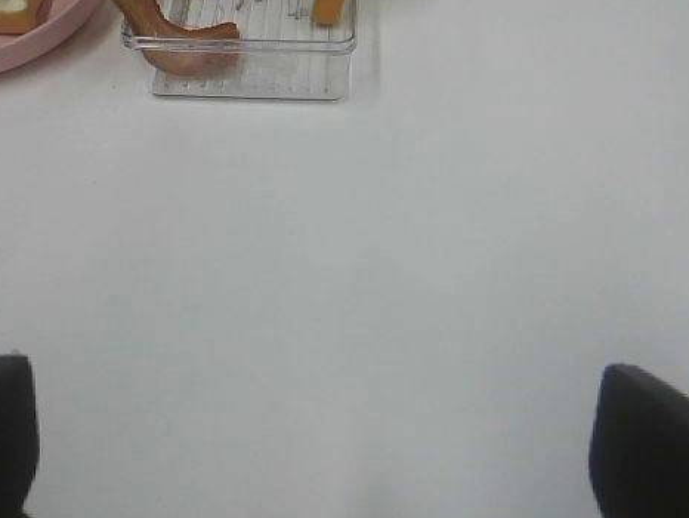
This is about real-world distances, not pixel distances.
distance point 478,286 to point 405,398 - 7cm.
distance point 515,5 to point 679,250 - 20cm.
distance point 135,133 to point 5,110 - 8cm.
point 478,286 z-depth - 38cm.
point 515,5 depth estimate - 49cm.
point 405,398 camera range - 34cm.
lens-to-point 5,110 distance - 43cm.
